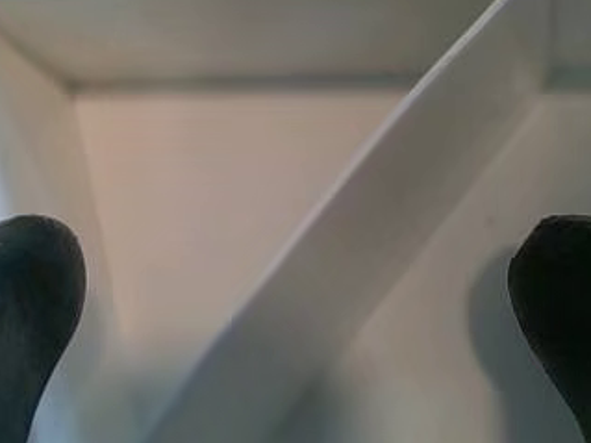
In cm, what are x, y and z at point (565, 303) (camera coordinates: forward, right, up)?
(9.1, 3.2, -0.9)

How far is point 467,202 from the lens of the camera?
11.1cm

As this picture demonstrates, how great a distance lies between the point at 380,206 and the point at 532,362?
30 mm

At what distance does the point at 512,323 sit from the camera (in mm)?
107

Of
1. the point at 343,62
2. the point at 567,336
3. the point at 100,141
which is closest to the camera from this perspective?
the point at 567,336

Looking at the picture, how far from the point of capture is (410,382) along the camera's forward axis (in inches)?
4.29

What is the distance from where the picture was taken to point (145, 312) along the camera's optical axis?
12.4cm

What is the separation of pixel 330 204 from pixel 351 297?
1.6 cm

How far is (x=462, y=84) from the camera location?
0.097 metres

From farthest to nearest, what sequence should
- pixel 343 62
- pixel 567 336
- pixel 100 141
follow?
pixel 100 141, pixel 343 62, pixel 567 336

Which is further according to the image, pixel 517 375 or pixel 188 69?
pixel 188 69

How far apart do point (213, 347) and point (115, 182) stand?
0.051 m

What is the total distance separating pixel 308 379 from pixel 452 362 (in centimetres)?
2.1

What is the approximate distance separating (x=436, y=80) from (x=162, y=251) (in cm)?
5.7

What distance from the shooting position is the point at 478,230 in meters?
0.110

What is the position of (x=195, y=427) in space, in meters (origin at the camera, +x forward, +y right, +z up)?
(0.100, -0.014, -0.027)

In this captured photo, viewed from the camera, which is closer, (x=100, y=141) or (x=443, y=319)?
(x=443, y=319)

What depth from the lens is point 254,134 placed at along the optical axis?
0.414 feet

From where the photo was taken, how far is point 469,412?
4.18 inches

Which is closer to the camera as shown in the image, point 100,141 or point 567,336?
point 567,336

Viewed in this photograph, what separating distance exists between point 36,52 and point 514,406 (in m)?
0.103

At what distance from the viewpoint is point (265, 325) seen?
101 millimetres

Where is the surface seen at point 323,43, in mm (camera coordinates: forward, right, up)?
(113, 4, 27)
